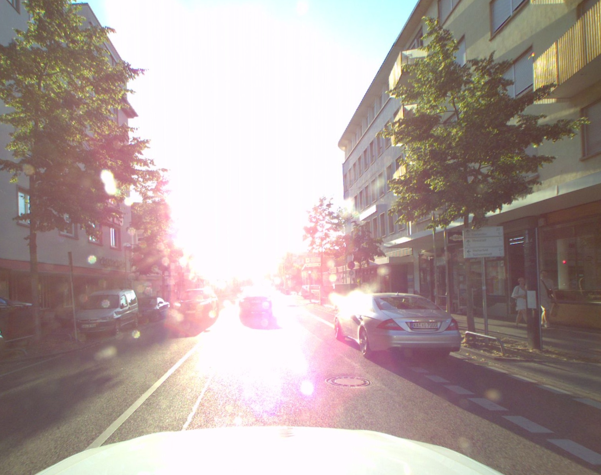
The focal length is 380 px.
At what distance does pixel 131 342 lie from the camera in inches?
433

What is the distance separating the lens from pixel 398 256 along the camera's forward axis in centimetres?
2693

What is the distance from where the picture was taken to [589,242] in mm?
14074

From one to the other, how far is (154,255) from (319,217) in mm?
13699

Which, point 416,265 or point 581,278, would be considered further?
point 416,265

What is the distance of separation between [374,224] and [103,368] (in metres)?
27.3

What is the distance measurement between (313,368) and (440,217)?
5.46 meters

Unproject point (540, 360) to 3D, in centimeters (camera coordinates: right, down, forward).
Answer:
(478, 250, 803)

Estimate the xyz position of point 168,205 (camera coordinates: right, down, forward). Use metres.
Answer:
(-9.60, -2.24, 26.68)

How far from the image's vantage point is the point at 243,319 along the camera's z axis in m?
18.2

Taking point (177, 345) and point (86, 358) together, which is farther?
point (177, 345)

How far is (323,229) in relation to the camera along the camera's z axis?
3237cm

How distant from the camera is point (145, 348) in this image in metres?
9.53

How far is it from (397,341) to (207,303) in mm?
12842

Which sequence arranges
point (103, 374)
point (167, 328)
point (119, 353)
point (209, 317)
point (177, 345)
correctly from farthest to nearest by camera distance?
point (209, 317)
point (167, 328)
point (177, 345)
point (119, 353)
point (103, 374)

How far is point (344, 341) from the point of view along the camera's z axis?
10.6 metres

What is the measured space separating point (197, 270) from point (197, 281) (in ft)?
11.7

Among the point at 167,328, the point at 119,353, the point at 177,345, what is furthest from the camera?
the point at 167,328

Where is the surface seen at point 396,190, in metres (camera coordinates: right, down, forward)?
(2.92, -1.39, 12.71)

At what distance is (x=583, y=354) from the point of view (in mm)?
8533

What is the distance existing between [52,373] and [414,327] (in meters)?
7.12

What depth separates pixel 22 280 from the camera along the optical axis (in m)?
14.8

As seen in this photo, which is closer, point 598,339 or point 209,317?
point 598,339
